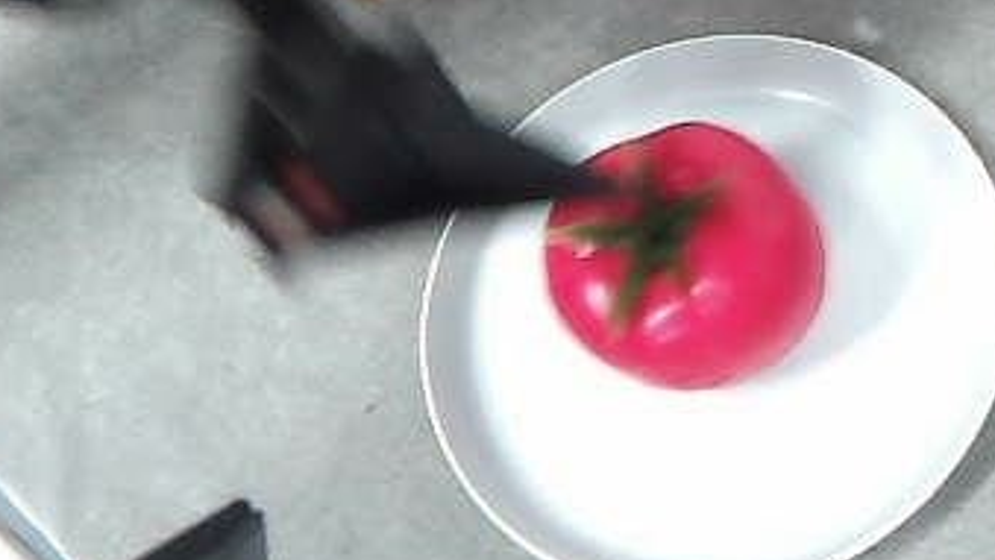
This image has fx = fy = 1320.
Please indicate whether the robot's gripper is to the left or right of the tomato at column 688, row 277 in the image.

left

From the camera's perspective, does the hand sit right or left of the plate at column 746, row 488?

left

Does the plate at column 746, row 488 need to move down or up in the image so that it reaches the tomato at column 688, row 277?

up

